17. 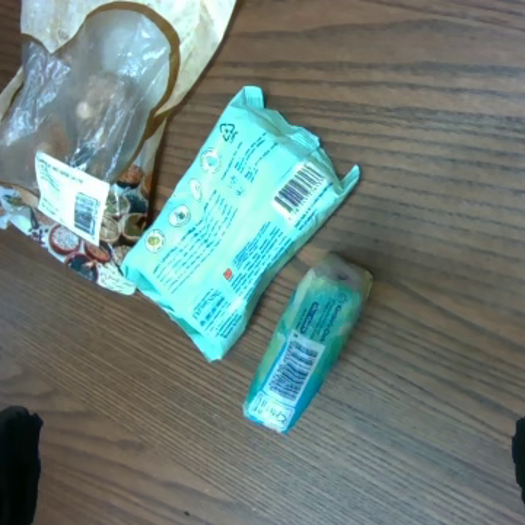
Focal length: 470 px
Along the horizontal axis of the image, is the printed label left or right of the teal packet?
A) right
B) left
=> B
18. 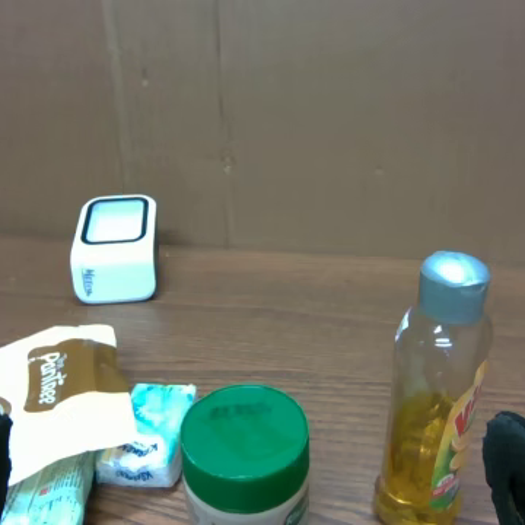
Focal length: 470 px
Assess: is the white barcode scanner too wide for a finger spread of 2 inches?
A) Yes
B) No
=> A
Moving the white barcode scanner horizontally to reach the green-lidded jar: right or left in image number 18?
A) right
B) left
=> A
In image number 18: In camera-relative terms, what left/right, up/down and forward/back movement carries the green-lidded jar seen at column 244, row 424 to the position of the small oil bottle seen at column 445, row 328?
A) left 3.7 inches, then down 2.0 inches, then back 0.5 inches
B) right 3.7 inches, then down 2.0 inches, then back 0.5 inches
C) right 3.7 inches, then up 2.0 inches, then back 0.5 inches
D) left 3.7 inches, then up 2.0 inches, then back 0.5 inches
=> C
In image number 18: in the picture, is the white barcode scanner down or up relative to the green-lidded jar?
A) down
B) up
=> B
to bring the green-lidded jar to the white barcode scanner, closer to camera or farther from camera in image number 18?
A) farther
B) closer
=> A
